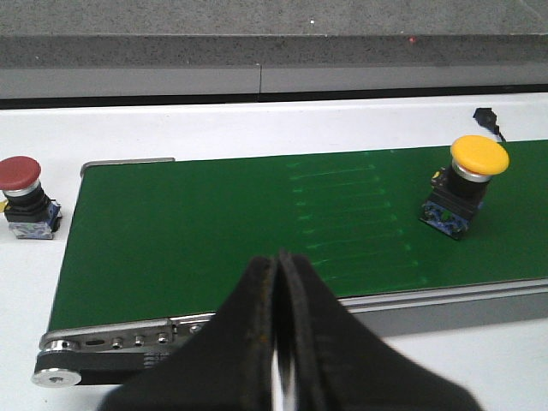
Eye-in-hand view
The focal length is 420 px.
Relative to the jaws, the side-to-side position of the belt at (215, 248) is 0.042 metres left.
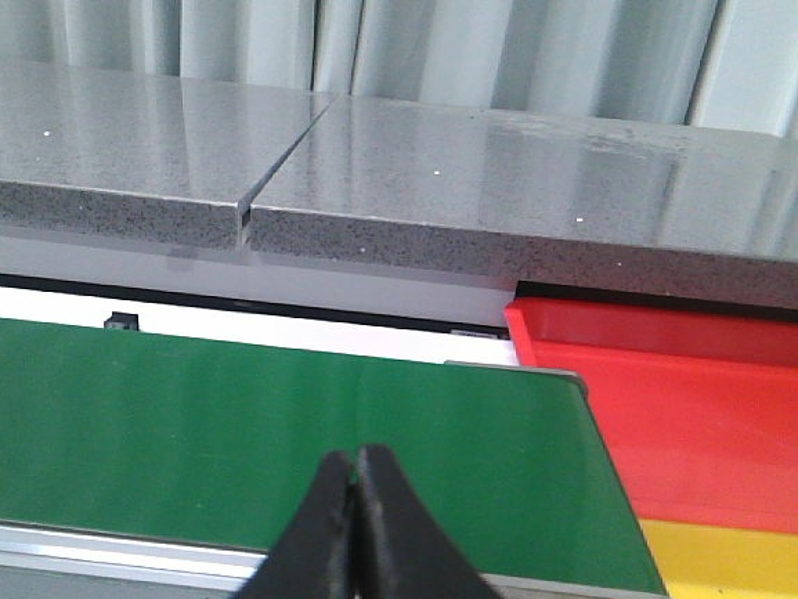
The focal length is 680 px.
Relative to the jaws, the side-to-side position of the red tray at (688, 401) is 0.236 metres right.
